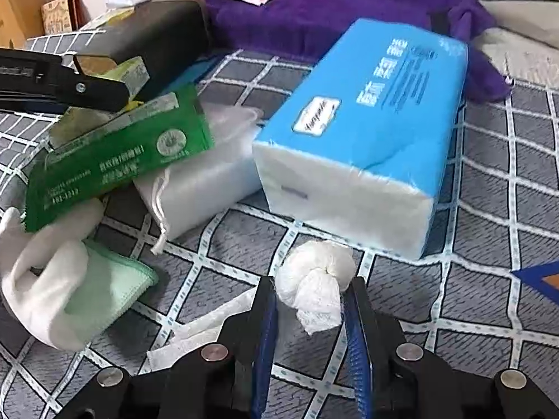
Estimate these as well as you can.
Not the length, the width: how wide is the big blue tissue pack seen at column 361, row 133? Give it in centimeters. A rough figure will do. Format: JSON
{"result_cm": 9}
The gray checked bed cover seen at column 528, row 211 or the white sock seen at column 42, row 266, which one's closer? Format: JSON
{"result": "white sock"}
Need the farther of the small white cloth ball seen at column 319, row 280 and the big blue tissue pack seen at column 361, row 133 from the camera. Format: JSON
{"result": "big blue tissue pack"}
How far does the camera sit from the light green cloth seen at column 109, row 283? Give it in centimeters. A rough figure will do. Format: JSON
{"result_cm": 15}
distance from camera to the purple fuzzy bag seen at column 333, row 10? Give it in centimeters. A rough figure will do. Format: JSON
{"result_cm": 37}
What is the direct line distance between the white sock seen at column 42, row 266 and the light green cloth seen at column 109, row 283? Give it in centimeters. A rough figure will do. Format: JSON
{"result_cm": 4}
